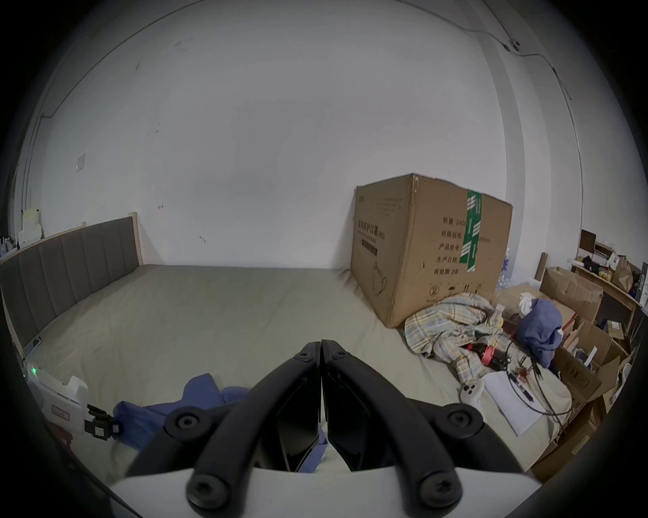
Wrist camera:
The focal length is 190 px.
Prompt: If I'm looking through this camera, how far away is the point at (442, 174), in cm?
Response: 106.6

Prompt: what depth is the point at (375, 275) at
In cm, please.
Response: 75.5

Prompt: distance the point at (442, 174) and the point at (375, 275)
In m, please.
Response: 0.934

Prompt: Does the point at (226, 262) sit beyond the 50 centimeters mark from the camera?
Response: Yes

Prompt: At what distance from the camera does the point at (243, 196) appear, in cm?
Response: 99.8

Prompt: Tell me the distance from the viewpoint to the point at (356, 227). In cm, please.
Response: 106.7

